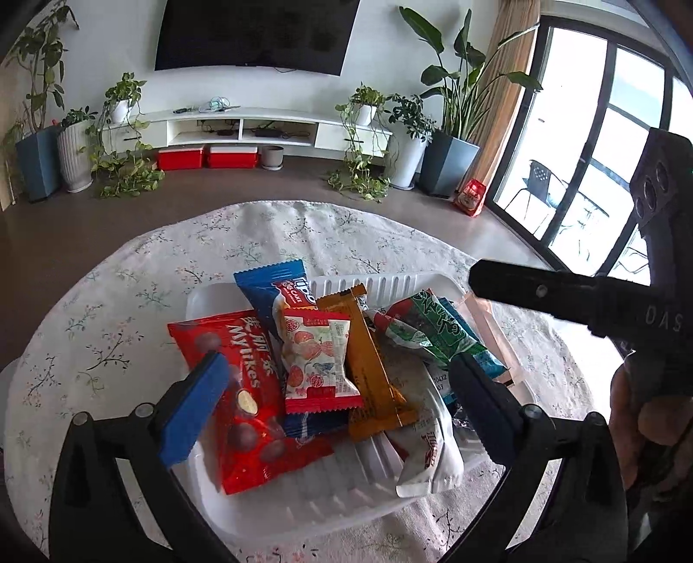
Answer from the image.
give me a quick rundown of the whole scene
A gripper is held over a round table with a patterned cloth, where a white plastic tray holds a pile of wrapped snacks. Behind it is a living room with a wall-mounted TV, a low white cabinet and several potted plants. Glass doors on the right let in bright daylight.

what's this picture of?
A gripper's view of a tray of packaged snacks on a cloth-covered table in a living room.

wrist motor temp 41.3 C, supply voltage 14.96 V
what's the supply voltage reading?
The supply voltage is 14.96 V.

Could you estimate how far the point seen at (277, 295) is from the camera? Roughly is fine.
18cm, roughly.

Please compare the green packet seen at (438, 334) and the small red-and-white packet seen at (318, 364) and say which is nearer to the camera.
The small red-and-white packet is nearer the lens.

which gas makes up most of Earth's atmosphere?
Nitrogen

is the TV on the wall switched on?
No, its screen is dark.

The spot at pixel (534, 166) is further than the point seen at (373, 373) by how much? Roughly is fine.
The spot at pixel (534, 166) sits 172cm further back.

